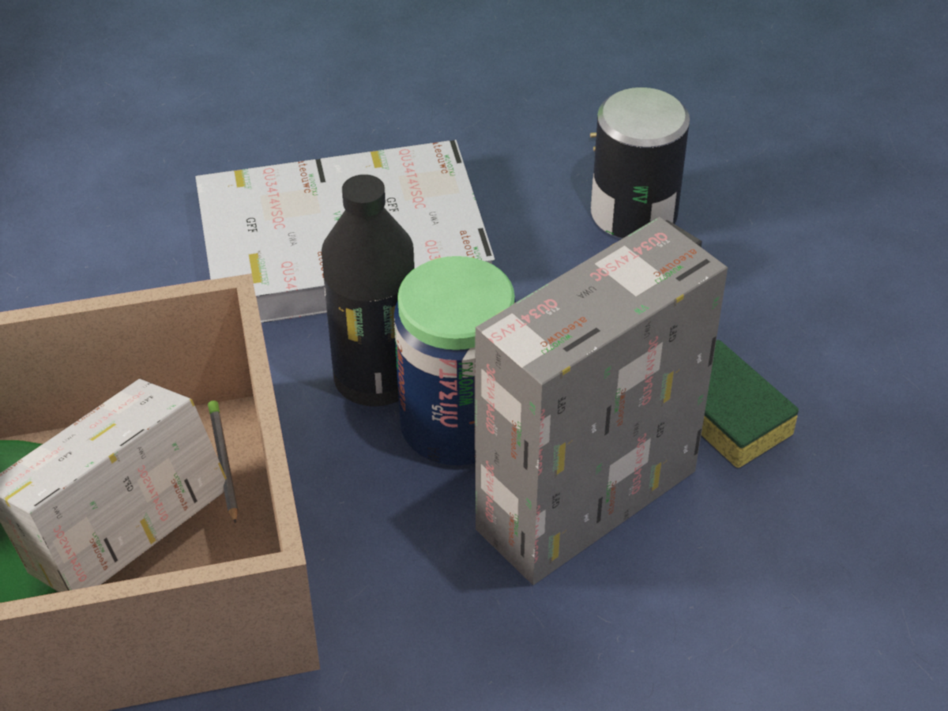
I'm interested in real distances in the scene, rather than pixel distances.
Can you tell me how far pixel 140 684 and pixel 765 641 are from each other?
41.5 cm

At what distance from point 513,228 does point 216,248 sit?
25.1 centimetres

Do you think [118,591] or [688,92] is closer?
[118,591]

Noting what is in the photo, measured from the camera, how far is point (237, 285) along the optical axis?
44.70 inches

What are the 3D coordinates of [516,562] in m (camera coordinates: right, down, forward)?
(0.029, 0.144, 1.107)

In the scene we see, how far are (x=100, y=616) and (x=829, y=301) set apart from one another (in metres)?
0.643

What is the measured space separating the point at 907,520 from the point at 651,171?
343mm

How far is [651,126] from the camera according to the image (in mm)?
1272

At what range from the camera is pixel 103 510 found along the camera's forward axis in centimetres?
104.0

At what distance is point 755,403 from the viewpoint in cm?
117.9

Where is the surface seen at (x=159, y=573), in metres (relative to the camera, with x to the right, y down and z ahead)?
(-0.218, 0.151, 1.109)

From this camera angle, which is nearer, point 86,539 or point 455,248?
point 86,539

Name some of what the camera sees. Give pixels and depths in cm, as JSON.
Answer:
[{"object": "sponge", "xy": [743, 410], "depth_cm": 117.5}, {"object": "bottle", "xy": [365, 291], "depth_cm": 112.6}]

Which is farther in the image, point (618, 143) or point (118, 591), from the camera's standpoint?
point (618, 143)

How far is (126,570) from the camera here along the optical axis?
43.71 inches

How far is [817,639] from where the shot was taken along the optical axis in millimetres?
1075

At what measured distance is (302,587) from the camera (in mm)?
988

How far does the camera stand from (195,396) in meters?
1.206
